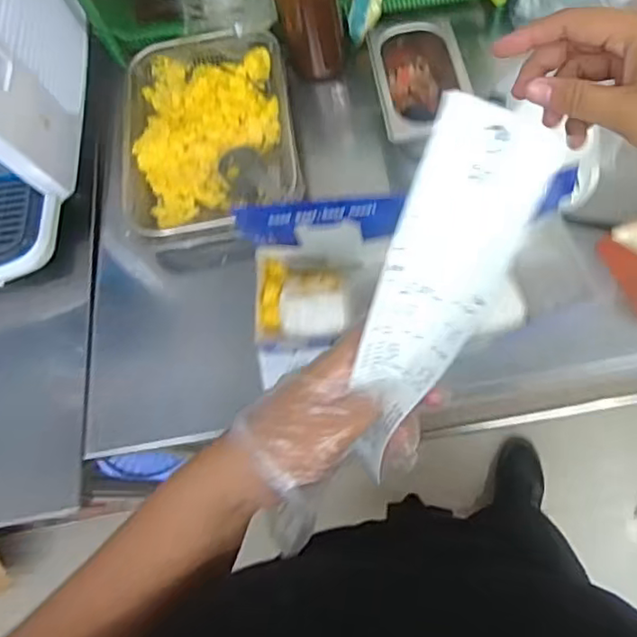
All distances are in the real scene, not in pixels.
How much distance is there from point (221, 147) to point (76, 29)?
0.275 metres

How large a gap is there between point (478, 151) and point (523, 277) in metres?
0.366

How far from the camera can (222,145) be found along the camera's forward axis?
74.0cm

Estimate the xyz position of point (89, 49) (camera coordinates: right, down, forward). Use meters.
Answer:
(-0.320, -0.383, 0.811)

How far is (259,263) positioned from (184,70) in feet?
1.055

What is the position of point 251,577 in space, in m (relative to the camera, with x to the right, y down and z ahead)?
(-0.046, 0.188, 0.509)

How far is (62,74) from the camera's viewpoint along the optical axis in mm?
741

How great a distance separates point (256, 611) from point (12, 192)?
0.520m

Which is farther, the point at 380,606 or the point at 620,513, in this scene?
the point at 620,513

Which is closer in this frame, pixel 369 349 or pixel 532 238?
pixel 369 349

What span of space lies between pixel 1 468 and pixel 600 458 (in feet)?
4.438

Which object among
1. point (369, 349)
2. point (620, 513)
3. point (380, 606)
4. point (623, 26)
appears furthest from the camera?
point (620, 513)

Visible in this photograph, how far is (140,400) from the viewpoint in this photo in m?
1.134

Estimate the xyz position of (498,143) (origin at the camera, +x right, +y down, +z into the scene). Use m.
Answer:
(0.109, -0.106, 0.332)

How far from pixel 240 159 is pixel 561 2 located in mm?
492

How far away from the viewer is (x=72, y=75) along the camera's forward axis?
2.498 ft

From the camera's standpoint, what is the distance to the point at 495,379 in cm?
70.2

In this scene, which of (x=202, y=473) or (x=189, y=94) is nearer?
(x=202, y=473)

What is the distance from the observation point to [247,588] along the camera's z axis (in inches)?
20.00

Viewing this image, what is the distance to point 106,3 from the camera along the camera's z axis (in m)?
0.826

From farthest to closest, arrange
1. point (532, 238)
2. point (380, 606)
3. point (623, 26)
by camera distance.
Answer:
point (532, 238) → point (380, 606) → point (623, 26)

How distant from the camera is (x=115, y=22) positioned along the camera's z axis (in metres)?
0.841

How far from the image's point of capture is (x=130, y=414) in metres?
1.140
